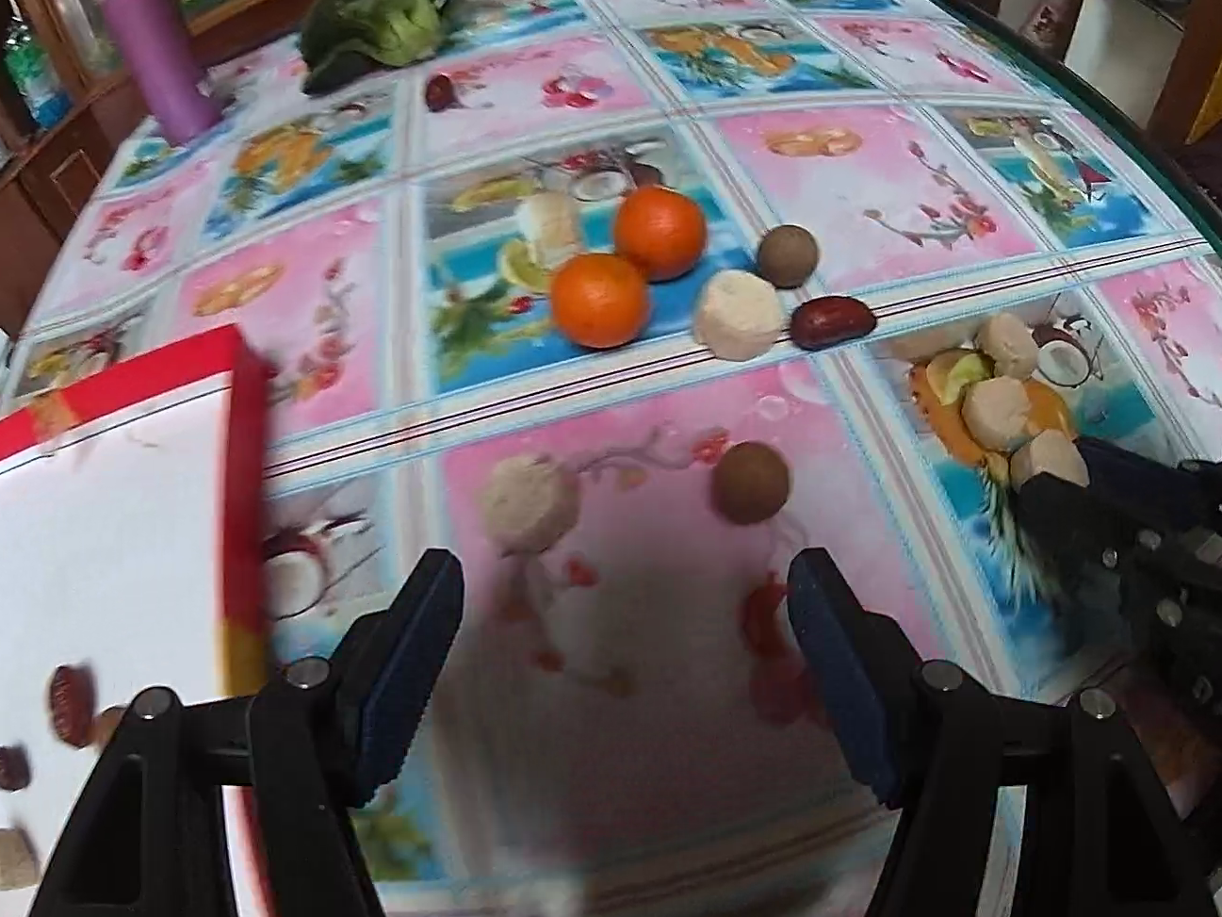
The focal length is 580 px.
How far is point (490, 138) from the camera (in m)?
0.27
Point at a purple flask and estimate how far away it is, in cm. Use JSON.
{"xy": [181, 111], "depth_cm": 32.5}
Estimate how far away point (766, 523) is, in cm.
15.7
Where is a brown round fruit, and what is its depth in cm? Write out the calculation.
Position in the image: (751, 477)
Endpoints: (751, 442), (751, 524)
Span in pixels = 524 - 442 = 82 px
Physical span ≈ 2.2 cm
Distance from the camera = focal length · physical span / span in pixels = 580 · 2.2 / 82 = 15.6 cm
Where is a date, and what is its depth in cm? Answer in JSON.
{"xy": [824, 319], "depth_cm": 17.9}
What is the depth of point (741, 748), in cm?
12.5
